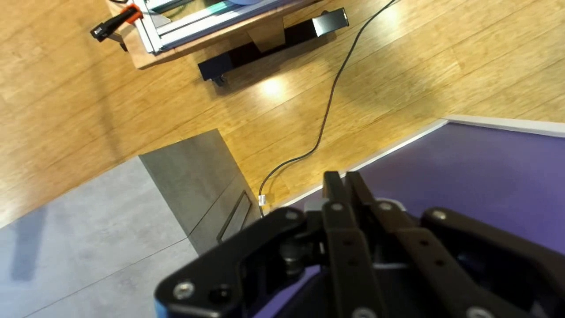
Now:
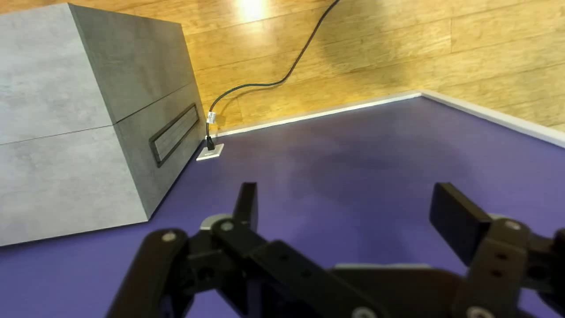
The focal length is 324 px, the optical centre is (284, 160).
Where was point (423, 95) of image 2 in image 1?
[450, 121]
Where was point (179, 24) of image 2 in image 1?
[216, 129]
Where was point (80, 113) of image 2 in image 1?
[161, 234]
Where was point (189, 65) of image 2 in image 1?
[232, 159]
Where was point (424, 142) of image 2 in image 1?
[463, 172]
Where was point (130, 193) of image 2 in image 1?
hidden
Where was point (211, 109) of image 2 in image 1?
[260, 192]
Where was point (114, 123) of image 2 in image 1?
[188, 234]
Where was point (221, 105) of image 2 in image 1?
[268, 184]
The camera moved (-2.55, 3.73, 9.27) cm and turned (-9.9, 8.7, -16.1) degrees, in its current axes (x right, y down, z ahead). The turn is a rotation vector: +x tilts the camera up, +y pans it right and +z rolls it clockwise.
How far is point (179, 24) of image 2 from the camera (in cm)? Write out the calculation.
In image 1: (216, 129)
Lens distortion: small
Without the rotation = (216, 129) rotated by (9.9, -8.7, 16.1) degrees = (180, 42)
Shift in y = 42 - 24 = 18 px
Pixels from centre = 42 - 160 = -118 px
Depth = (focal length * move down - pixels from centre * move ahead) / shift = (324 * 3.73 - (-118) * 9.27) / 18 = (1208.52 - (-1093.86)) / 18 = 2302.38 / 18 = 127.9 cm
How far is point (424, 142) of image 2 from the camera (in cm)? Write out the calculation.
In image 1: (463, 172)
Lens distortion: small
Without the rotation = (463, 172) rotated by (9.9, -8.7, 16.1) degrees = (401, 157)
Shift in x = 401 - 424 = -23 px
Pixels from centre = 401 - 284 = 117 px
Depth = (focal length * move right - pixels from centre * move ahead) / shift = (324 * (-2.55) - 117 * 9.27) / (-23) = (-826.2 - 1084.59) / (-23) = -1910.79 / (-23) = 83.1 cm
